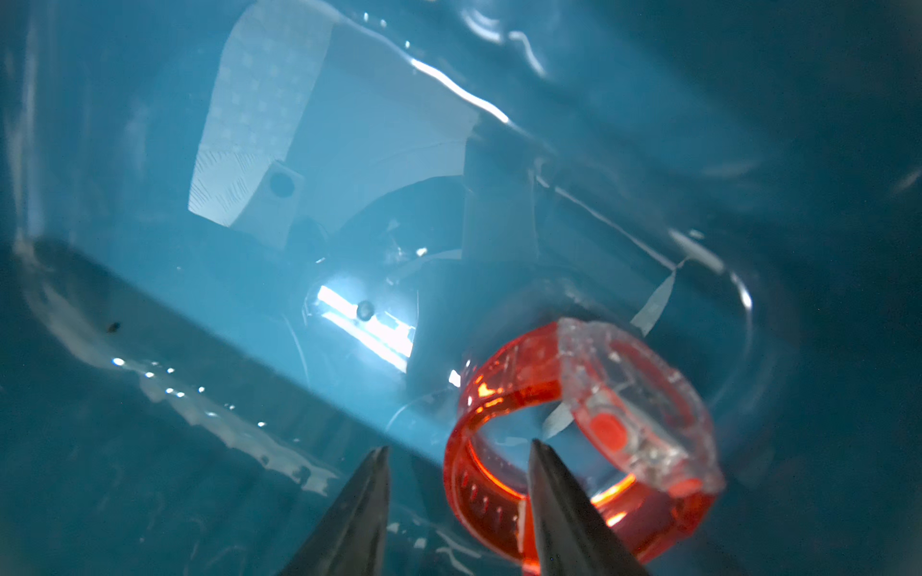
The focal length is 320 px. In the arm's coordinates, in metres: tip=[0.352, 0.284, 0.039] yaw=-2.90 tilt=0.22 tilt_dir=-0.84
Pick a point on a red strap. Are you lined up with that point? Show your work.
Red strap: pixel (479, 389)
Going straight down, the gripper lands at: (458, 466)
Gap right in the image ≈ 0.006 m
Gap up in the image ≈ 0.025 m
Image right, in the arm's axes = (cos(yaw), sin(yaw)) = (cos(-2.90), sin(-2.90)) = (-0.971, -0.239)
Image up, in the arm's axes = (-sin(yaw), cos(yaw)) = (0.239, -0.971)
Move = gap right × image right + gap up × image up = 0.006 × (-0.971, -0.239) + 0.025 × (0.239, -0.971) = (0.000, -0.026) m
Target = tip + move = (0.352, 0.284) + (0.000, -0.026) = (0.352, 0.258) m
Distance to move = √(0.000² + (-0.026)²) = 0.026 m
Lined up (within 0.02 m)? 0.026 ≥ 0.02, so no
